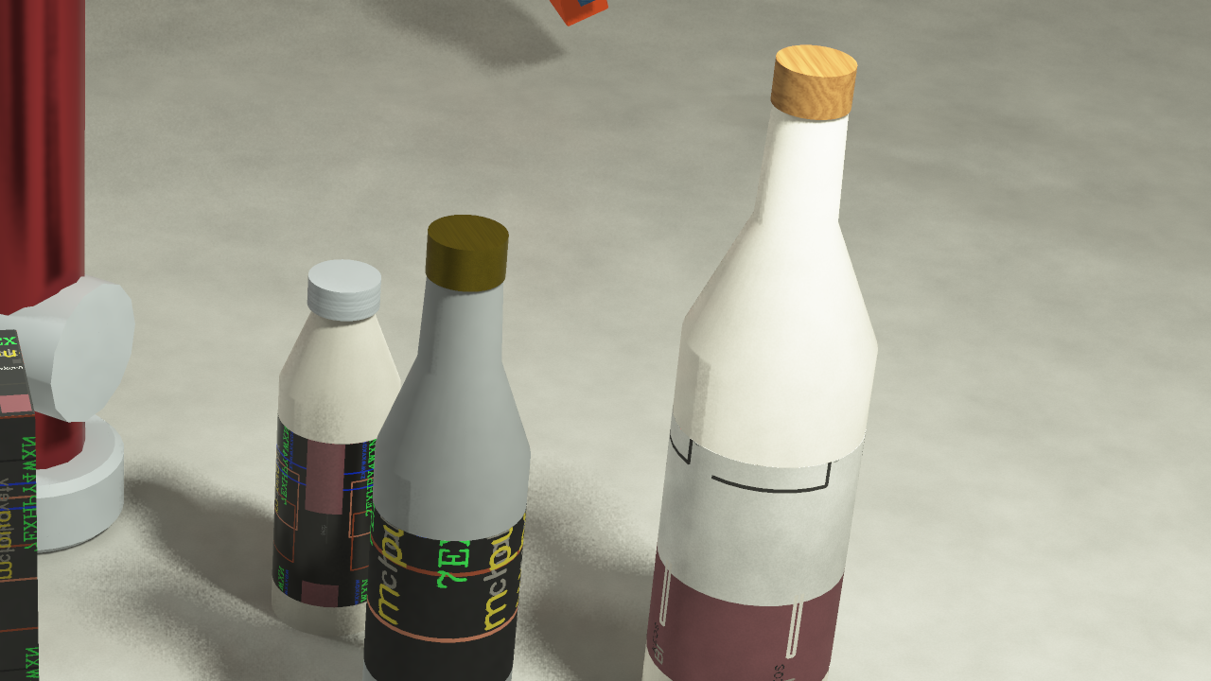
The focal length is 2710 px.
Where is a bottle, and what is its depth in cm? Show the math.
Location: (768, 414)
Endpoints: (678, 357), (872, 379)
Span in pixels = sqrt((872 - 678)**2 + (379 - 357)**2) = 195 px
Real span ~ 7.5 cm
Distance from the camera = focal length * real span / span in pixels = 2710 * 7.5 / 195 = 104.2 cm
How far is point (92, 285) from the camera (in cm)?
117.0
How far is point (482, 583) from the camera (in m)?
1.04
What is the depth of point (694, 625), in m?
1.07
